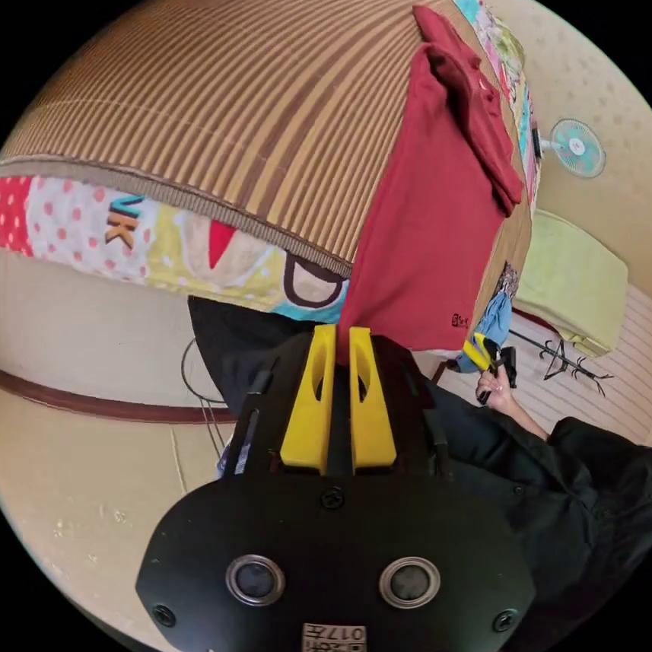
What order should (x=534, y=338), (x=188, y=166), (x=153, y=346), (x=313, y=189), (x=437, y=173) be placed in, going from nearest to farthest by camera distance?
(x=188, y=166)
(x=313, y=189)
(x=437, y=173)
(x=153, y=346)
(x=534, y=338)

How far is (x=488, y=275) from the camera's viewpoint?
546 millimetres

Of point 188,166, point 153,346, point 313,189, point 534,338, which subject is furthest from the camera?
point 534,338

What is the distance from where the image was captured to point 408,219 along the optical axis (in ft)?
0.685

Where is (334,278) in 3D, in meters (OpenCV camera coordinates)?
(0.007, -0.043, 0.196)

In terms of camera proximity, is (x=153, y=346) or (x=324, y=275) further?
(x=153, y=346)

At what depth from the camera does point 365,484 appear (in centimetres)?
4.8

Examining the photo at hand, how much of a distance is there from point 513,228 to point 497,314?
35.8 centimetres

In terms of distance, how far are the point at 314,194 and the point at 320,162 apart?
28mm

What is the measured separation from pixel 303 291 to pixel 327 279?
0.078ft

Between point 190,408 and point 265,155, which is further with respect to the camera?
point 190,408

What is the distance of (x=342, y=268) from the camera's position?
19.5cm

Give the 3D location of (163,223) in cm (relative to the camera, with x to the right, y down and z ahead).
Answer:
(-10.5, -6.6, 10.7)

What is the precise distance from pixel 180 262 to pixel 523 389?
278.4 cm

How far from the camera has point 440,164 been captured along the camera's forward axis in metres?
0.212

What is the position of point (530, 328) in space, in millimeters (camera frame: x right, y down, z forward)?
(2151, 6, 1614)

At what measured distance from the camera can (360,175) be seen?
6.47 inches

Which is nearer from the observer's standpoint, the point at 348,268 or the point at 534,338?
the point at 348,268

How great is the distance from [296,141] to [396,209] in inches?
4.51

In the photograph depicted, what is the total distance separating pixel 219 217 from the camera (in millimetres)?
122

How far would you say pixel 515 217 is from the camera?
550 millimetres

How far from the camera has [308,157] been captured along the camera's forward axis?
0.135 metres

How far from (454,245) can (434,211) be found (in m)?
0.082
